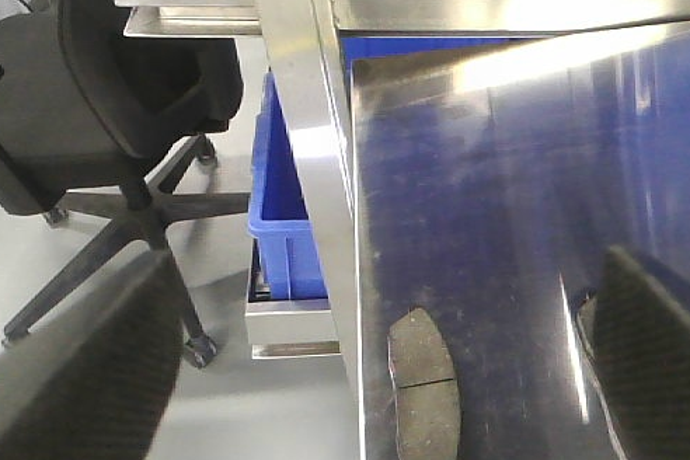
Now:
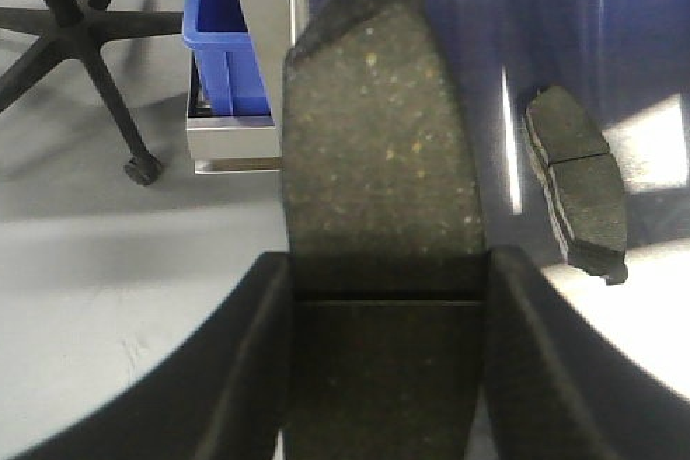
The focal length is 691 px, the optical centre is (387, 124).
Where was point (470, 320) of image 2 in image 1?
moved
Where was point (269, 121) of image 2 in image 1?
[326, 304]
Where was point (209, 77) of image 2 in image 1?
[270, 263]
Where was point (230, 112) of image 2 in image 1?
[288, 296]
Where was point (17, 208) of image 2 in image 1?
hidden
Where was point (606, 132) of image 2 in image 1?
hidden
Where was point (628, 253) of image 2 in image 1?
out of view
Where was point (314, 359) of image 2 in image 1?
moved
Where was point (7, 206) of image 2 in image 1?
hidden
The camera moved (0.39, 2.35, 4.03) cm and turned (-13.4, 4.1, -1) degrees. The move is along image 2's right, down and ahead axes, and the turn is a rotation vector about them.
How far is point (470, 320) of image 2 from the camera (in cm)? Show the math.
Match in image 1: it moved, so can't triangulate
Depth: about 11.9 cm
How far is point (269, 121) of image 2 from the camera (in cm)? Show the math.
Match in image 1: (326, 304)
Lens distortion: small
With the camera's turn undone = (326, 304) rotated by (13.4, -4.1, 1) degrees = (277, 138)
Parallax in y = 138 - 121 = 17 px
Pixels from centre = 138 - 124 = 14 px
Depth = (focal length * move down - pixels from centre * move ahead) / parallax = (691 * 2.35 - 14 * 4.03) / 17 = (1623.85 - 56.42) / 17 = 1567.43 / 17 = 92.2 cm
